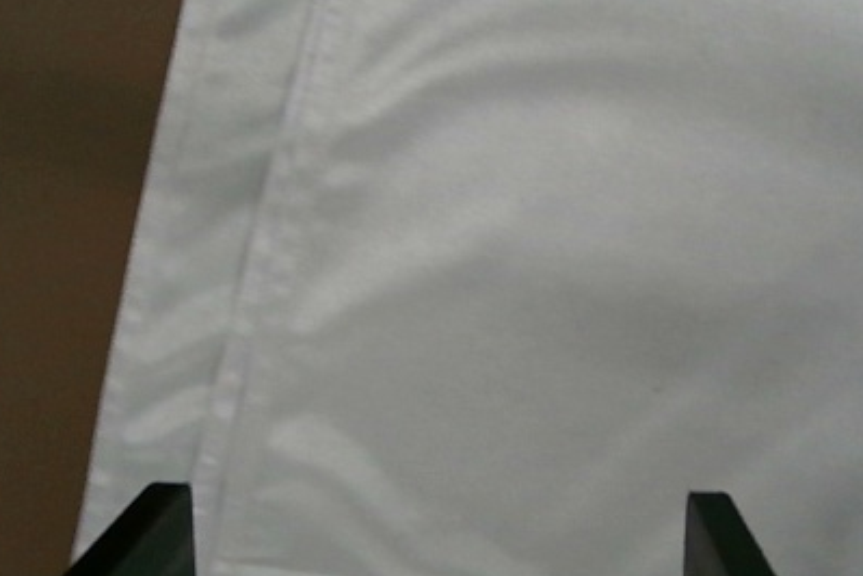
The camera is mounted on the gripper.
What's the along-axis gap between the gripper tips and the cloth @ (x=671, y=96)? around 15.2 cm
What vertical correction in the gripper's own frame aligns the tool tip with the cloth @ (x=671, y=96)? up: 9.2 cm
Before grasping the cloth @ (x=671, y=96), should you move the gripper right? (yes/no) yes
